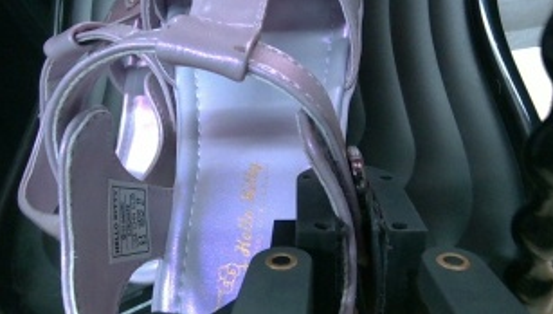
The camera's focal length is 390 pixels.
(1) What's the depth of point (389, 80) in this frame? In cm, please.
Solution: Approximately 18.1 centimeters.
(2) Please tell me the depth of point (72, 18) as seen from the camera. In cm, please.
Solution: Looks like 28.2 centimeters.
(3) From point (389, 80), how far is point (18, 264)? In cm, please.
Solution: Around 21.1 centimeters, point to point.
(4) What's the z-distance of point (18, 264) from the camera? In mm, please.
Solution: Depth: 213 millimeters.
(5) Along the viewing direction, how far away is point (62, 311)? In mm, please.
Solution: About 194 millimeters.
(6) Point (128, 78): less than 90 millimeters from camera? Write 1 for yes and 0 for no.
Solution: 0
